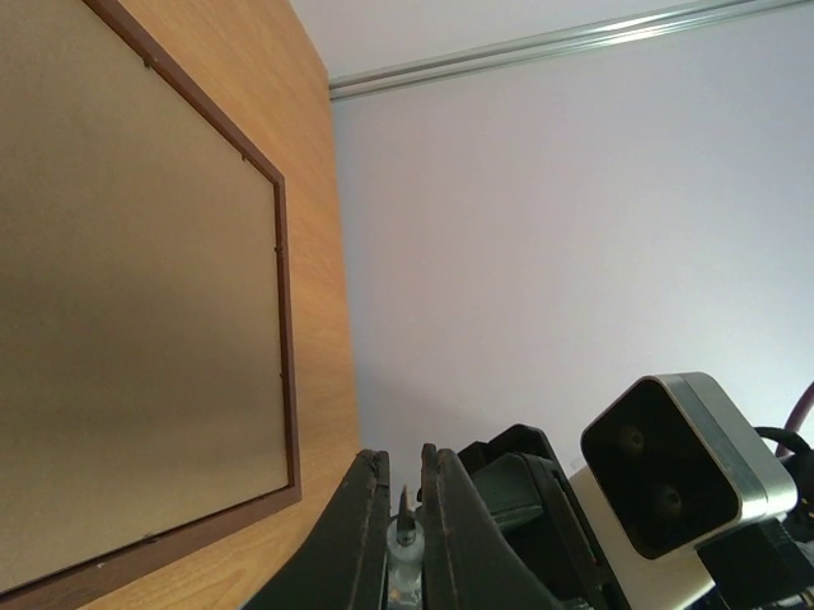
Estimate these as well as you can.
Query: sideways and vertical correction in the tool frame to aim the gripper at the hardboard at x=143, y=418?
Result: left: 15.7 cm / down: 11.8 cm
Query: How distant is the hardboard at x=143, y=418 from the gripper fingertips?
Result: approx. 25.3 cm
